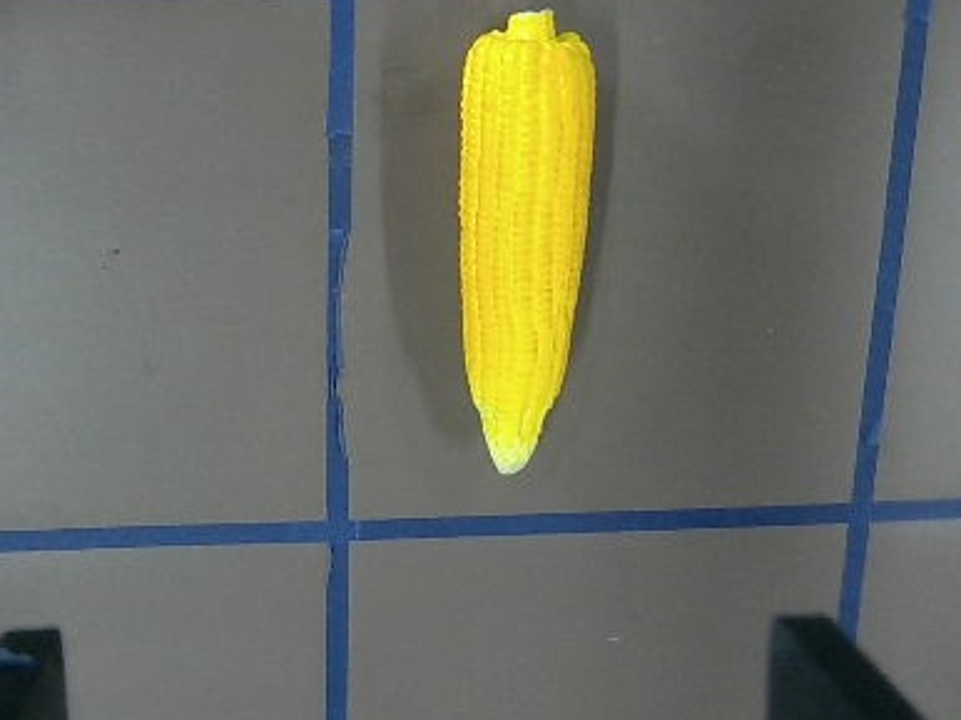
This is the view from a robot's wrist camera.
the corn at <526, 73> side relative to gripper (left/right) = Right
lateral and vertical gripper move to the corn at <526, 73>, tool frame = Right: 6.0 cm, then up: 8.8 cm
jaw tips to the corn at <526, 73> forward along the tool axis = 27.3 cm
